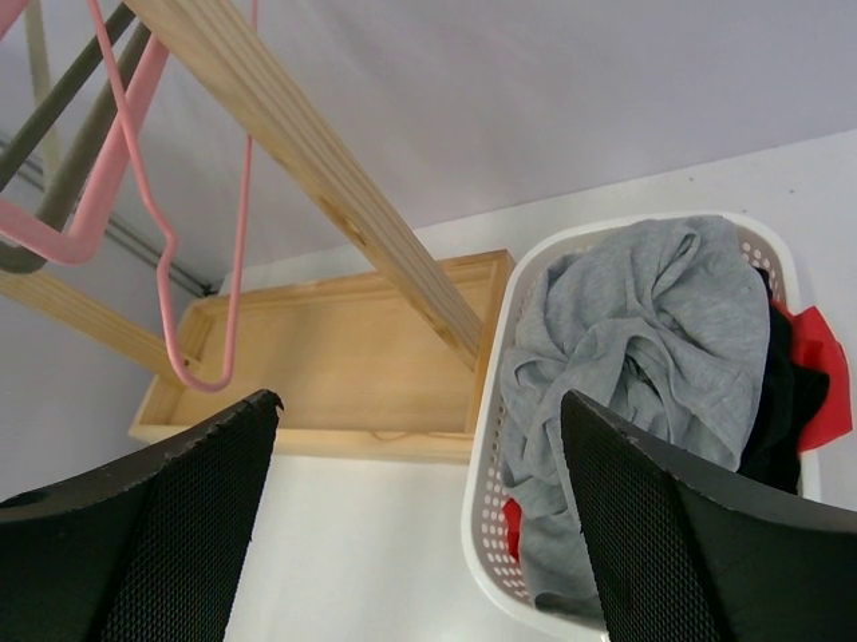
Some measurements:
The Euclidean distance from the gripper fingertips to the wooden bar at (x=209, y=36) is 24.1 cm.
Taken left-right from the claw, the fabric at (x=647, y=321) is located 14.9 cm to the right.
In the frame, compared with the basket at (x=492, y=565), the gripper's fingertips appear higher.
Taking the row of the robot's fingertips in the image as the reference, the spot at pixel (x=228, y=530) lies below it.
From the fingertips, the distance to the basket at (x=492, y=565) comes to 31.3 cm.
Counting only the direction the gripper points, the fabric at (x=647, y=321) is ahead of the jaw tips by 14.3 cm.
